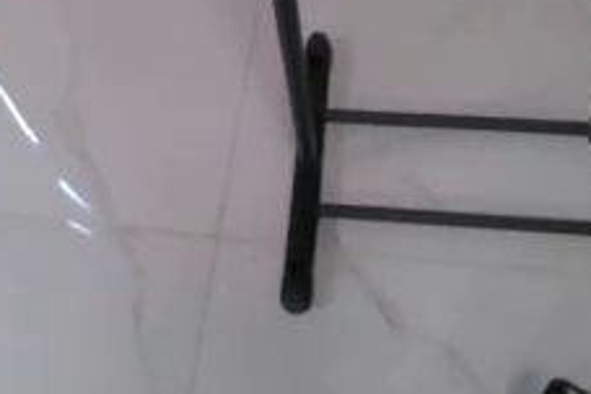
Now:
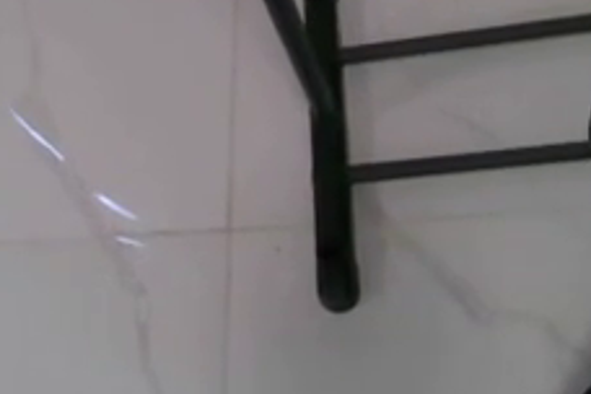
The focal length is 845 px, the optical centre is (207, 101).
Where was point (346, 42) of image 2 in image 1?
[332, 105]
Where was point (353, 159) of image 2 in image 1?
[324, 198]
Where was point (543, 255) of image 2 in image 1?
[456, 296]
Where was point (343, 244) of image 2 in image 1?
[307, 264]
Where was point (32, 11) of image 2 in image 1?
[77, 29]
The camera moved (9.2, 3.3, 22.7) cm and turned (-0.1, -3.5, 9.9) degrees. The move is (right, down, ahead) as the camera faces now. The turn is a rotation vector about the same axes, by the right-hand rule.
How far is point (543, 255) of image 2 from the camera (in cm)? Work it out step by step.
Same point in image 1: (456, 296)
Lens distortion: small
With the camera's turn undone = (456, 296) rotated by (0.1, 3.5, -9.9) degrees = (543, 247)
Shift in y = 247 - 255 = -8 px, too small to triangulate
Estimated depth: about 79.7 cm
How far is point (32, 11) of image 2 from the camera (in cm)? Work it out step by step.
Same point in image 1: (77, 29)
Lens distortion: small
With the camera's turn undone = (77, 29) rotated by (0.1, 3.5, -9.9) degrees = (119, 47)
Shift in x = 119 - 32 = 87 px
Pixels from centre = 119 - 207 = -88 px
Depth = (focal length * move right - pixels from centre * move ahead) / shift = (845 * 9.2 - (-88) * 22.7) / 87 = (7774 - (-1997.6)) / 87 = 9771.6 / 87 = 112.3 cm
